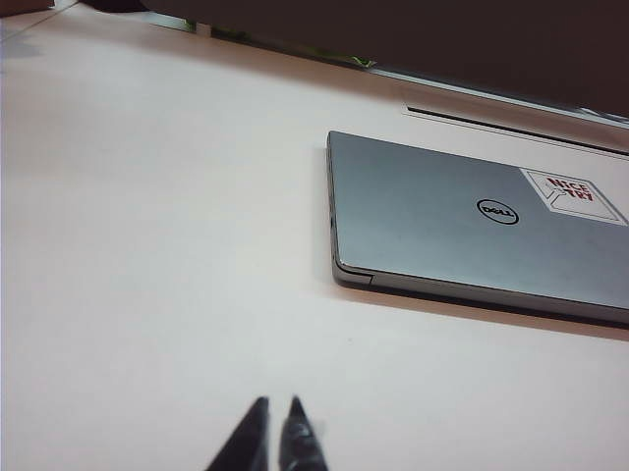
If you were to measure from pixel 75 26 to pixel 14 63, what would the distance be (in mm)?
166

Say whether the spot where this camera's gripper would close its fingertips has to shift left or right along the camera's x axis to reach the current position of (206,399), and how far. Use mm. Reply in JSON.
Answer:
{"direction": "left", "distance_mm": 53}

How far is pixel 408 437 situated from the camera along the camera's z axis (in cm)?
24.9

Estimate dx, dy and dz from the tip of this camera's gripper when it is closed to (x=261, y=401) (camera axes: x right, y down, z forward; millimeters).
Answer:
(-24, 53, 150)

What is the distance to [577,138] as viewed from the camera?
72.4cm

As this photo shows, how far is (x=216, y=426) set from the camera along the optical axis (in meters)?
0.231

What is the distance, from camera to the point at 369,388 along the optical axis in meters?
0.269

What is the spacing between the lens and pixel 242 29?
71.4cm

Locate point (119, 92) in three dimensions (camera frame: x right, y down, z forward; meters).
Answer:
(-0.228, -0.162, 0.502)

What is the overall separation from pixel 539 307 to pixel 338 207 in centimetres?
17.6

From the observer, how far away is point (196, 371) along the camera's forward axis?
0.252 metres

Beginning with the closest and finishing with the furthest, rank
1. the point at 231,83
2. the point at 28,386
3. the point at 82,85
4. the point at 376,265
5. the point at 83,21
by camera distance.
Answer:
the point at 28,386
the point at 376,265
the point at 82,85
the point at 231,83
the point at 83,21

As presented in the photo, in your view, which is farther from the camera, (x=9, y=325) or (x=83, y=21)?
(x=83, y=21)

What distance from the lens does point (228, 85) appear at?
585mm

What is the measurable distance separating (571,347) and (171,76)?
1.736ft

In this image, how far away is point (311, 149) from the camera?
0.496m

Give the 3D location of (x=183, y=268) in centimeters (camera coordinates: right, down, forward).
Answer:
(-9.8, 2.2, 31.3)

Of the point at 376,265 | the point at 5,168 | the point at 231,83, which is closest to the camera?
the point at 376,265

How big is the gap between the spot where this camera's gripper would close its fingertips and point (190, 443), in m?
0.152

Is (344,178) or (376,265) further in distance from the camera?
(344,178)

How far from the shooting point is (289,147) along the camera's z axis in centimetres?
48.7

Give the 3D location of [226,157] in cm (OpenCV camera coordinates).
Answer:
(-9.6, -7.9, 44.4)

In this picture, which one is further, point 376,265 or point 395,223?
point 395,223

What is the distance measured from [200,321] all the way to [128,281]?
0.188ft

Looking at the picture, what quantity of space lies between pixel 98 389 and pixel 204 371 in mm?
54

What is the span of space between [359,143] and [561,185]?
24.0 centimetres

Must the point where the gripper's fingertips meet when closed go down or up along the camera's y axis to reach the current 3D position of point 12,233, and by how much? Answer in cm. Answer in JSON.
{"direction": "up", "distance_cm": 4.0}
